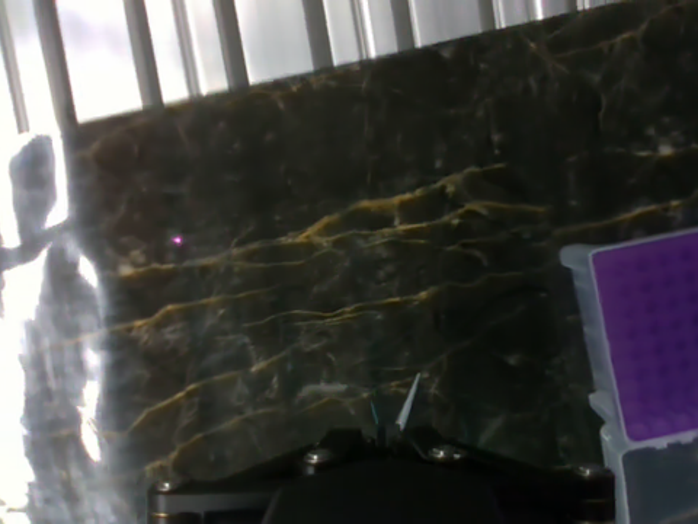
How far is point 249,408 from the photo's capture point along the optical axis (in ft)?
1.028

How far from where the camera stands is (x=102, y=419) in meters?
0.316

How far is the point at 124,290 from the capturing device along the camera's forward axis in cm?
31.2

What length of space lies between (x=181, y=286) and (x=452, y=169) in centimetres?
13.7

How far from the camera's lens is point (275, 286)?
12.18 inches

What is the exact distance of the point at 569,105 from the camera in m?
0.300

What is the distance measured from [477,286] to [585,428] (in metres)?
0.086

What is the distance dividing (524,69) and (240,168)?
13.9 cm

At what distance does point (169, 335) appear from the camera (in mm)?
312

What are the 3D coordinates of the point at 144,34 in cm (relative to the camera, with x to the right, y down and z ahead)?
(-9.2, -10.3, 30.5)

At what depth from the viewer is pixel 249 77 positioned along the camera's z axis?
30.5 cm

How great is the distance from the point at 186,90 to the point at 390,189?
0.103 meters

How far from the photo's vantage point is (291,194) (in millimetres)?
306

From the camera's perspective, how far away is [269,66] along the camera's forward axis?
304 mm

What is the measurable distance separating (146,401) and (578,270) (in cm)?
20.8

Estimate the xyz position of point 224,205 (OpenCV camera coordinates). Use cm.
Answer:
(-5.7, -2.6, 30.8)

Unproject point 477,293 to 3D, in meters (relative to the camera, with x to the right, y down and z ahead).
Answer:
(0.061, 0.015, 0.307)

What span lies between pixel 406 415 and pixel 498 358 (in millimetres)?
51
